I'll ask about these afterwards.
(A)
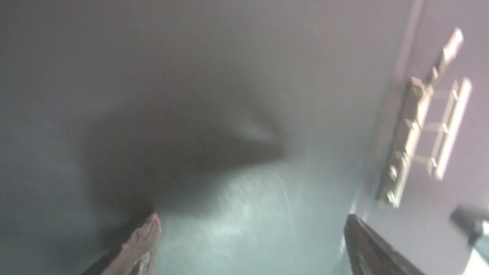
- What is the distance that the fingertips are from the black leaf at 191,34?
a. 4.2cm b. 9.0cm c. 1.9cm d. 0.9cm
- b
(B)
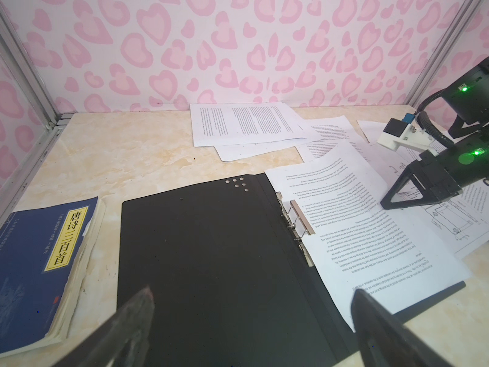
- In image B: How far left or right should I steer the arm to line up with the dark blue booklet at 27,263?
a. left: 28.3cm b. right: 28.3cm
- a
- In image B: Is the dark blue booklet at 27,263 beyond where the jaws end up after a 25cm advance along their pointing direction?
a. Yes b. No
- b
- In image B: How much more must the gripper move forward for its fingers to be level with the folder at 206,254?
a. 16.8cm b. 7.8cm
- a
